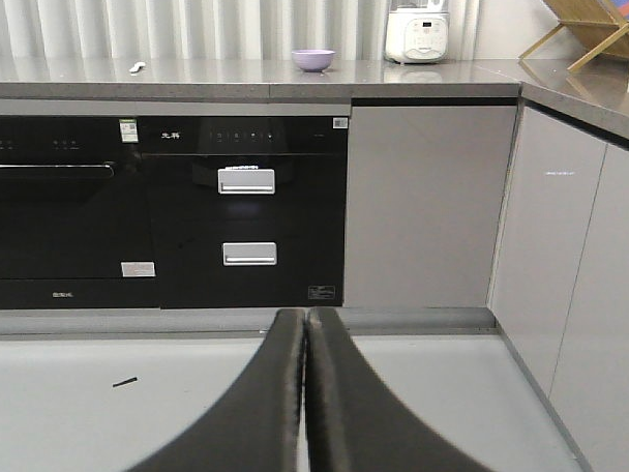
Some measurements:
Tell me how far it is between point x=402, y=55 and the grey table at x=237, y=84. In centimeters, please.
67.4 cm

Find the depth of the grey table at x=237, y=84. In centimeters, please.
134.5 cm

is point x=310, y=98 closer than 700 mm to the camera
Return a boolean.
false

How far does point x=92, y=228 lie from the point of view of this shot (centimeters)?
151.5 cm

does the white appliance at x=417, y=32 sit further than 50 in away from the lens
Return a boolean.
true

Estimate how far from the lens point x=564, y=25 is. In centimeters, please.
182.2 cm

